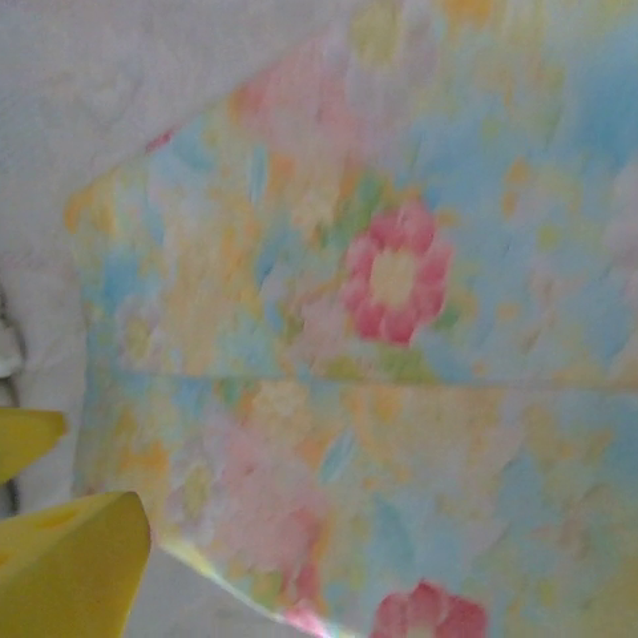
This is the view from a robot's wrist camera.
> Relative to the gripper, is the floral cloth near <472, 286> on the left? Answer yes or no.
no
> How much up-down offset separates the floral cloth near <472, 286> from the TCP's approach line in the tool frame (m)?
up by 0.006 metres
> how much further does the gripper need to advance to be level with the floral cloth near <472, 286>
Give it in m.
0.094 metres
